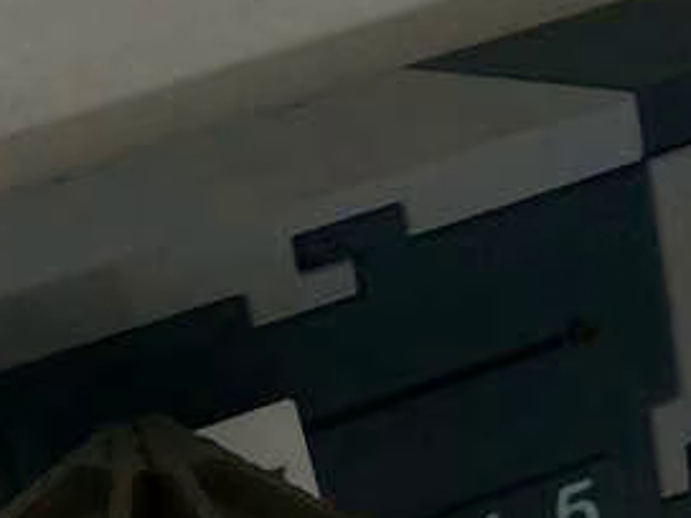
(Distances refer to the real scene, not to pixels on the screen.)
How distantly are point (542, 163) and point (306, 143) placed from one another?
0.131 ft

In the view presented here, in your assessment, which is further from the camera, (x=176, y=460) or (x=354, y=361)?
(x=354, y=361)

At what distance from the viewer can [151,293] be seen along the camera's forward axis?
14.5 centimetres

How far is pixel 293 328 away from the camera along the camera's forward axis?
0.154 meters

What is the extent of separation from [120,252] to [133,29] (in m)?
0.092

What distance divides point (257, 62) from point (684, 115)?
0.300 feet

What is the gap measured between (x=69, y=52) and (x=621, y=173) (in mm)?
108

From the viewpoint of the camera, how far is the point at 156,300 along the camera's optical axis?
5.73 inches

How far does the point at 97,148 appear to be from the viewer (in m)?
0.224

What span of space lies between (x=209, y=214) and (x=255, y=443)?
3.2cm

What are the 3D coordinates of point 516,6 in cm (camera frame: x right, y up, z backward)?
(3.5, 5.5, -25.5)

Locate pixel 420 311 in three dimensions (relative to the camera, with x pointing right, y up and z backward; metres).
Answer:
(0.010, -0.007, -0.162)

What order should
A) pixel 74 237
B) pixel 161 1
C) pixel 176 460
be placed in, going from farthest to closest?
pixel 161 1 > pixel 74 237 > pixel 176 460

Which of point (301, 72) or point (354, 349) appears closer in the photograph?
point (354, 349)

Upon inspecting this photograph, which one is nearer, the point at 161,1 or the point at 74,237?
the point at 74,237

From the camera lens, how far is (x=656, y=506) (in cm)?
18.6

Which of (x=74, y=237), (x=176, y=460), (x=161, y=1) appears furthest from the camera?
(x=161, y=1)

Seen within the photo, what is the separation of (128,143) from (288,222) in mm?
85

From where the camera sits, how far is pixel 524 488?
175 mm

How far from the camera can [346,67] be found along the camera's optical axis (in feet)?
0.794

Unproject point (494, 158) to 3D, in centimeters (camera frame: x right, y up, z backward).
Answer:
(1.9, 1.4, -16.2)

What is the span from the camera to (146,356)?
0.146 m

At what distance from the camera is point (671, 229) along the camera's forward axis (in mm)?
176
